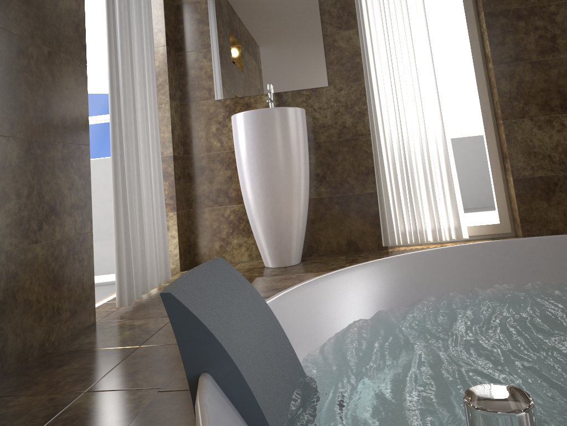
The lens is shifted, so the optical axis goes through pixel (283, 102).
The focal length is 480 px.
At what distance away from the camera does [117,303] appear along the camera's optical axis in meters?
2.05

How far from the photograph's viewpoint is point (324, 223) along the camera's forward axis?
3039 millimetres

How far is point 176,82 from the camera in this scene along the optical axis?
10.7ft

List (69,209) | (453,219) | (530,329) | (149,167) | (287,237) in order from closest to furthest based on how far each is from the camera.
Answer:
(530,329), (69,209), (149,167), (287,237), (453,219)

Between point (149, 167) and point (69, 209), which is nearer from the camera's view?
point (69, 209)

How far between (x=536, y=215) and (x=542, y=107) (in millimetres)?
662

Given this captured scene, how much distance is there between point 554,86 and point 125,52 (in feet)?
8.37

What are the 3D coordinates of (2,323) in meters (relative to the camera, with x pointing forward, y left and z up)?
(1.43, 0.84, -0.66)

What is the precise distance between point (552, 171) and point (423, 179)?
2.54 ft

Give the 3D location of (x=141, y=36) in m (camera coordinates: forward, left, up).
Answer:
(2.64, 0.78, 0.37)

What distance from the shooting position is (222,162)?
3180 millimetres

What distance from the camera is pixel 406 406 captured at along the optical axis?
31.6 inches

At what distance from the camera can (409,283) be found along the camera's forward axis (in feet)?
4.88

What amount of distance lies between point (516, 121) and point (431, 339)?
220 cm

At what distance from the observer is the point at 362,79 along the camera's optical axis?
10.3 feet

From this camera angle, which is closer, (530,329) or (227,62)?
(530,329)

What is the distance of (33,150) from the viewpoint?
5.47 feet

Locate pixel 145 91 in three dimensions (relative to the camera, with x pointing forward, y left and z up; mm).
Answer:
(2587, 747, 59)

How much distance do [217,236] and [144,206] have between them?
2.73 feet

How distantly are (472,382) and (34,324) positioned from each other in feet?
4.48

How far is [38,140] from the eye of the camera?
1703 mm

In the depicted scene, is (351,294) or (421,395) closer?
(421,395)

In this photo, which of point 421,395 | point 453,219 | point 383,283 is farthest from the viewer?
point 453,219
